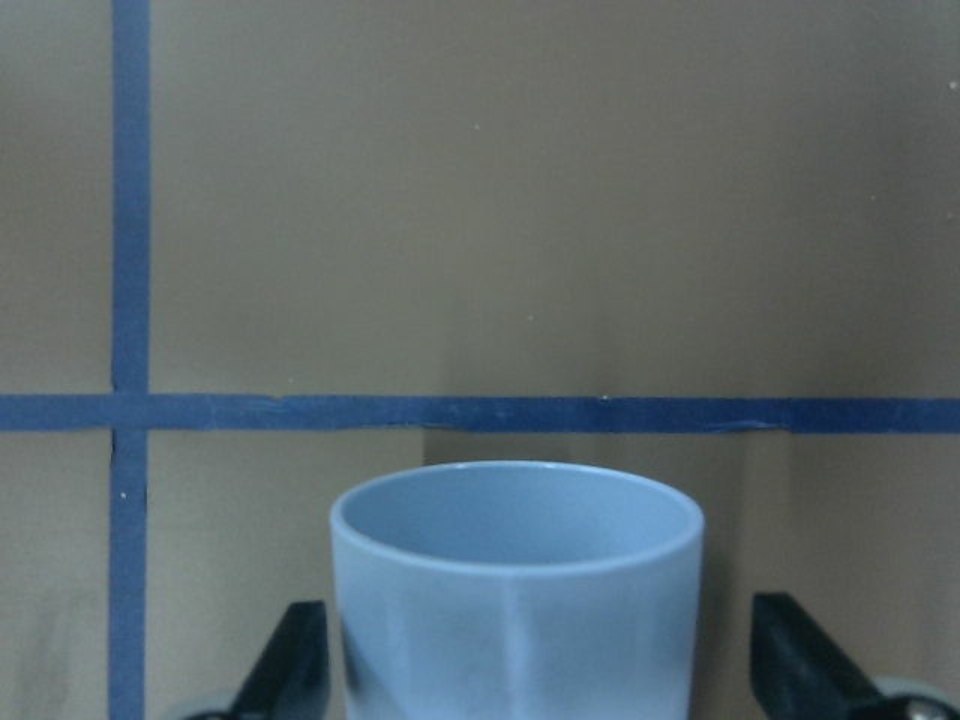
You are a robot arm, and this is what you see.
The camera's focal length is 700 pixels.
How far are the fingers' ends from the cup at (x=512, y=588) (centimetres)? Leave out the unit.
4.2

